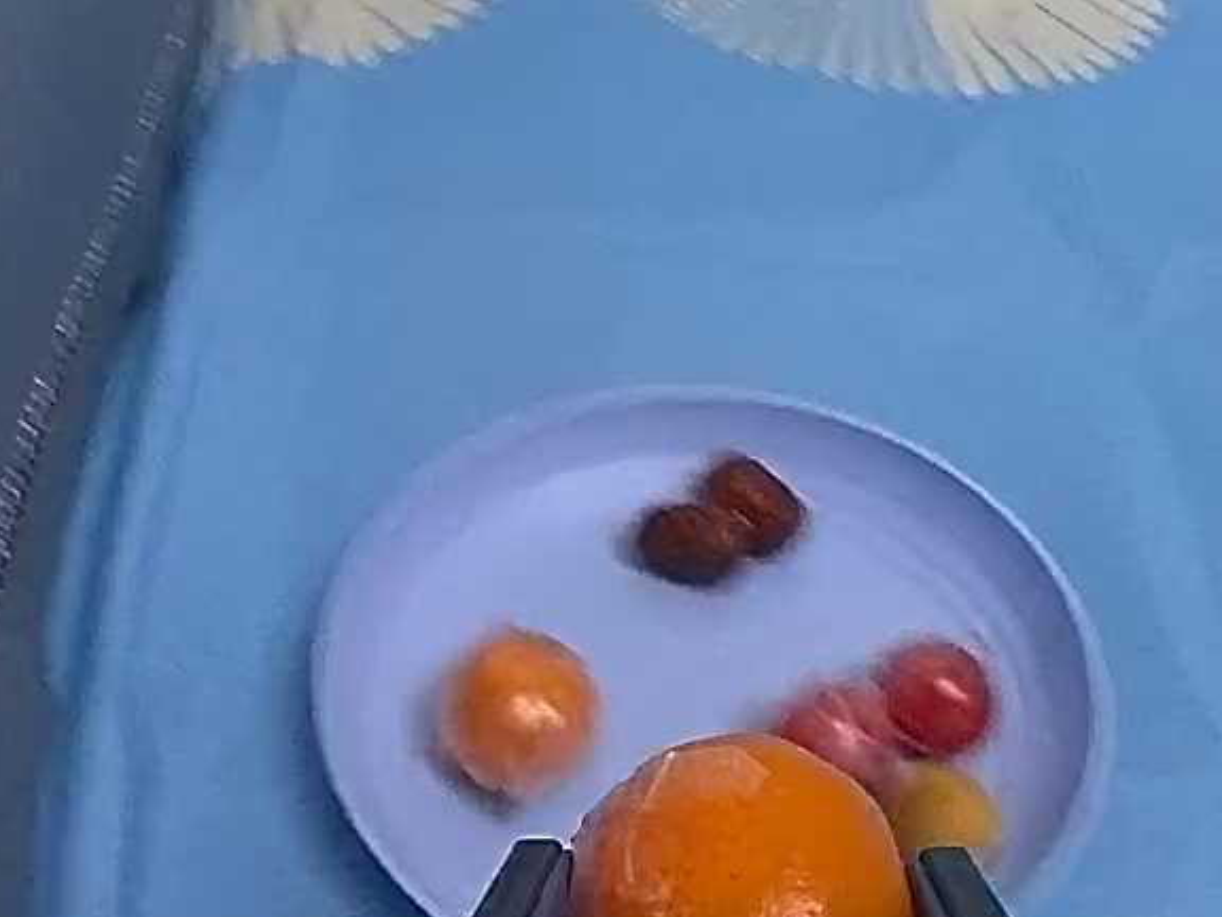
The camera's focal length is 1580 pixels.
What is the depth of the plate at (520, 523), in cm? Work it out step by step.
Real span: about 20.5 cm
Edges: (313, 666), (1094, 640)
Span in pixels = sqrt((1094 - 313)^2 + (666 - 640)^2) = 781 px
Distance = focal length * real span / span in pixels = 1580 * 20.5 / 781 = 41.5 cm
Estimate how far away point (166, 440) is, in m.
0.454
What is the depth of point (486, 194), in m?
0.570
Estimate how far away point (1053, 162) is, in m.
0.615
